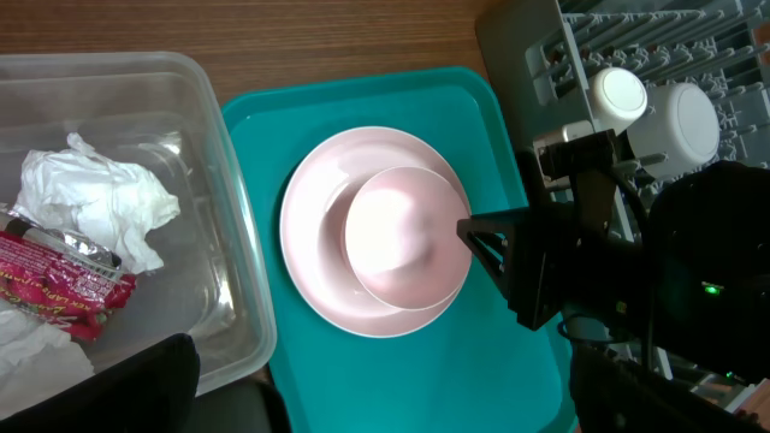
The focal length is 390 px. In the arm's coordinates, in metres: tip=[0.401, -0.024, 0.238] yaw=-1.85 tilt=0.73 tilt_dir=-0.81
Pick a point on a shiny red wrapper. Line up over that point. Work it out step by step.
Shiny red wrapper: at (54, 283)
Going straight down, the gripper lands at: (281, 311)
Error right in the image ≈ -0.123 m
Error up in the image ≈ 0.015 m
Image right, in the arm's axes = (cos(yaw), sin(yaw)) = (cos(-1.85), sin(-1.85)) = (-0.276, -0.961)
Image up, in the arm's axes = (-sin(yaw), cos(yaw)) = (0.961, -0.276)
Move = error right × image right + error up × image up = -0.123 × (-0.276, -0.961) + 0.015 × (0.961, -0.276) = (0.048, 0.114) m
Target = tip + move = (0.401, -0.024) + (0.048, 0.114) = (0.449, 0.090) m
Distance to move = √(0.048² + 0.114²) = 0.124 m
Lined up before moving (within 0.02 m)? 0.124 ≥ 0.02, so no
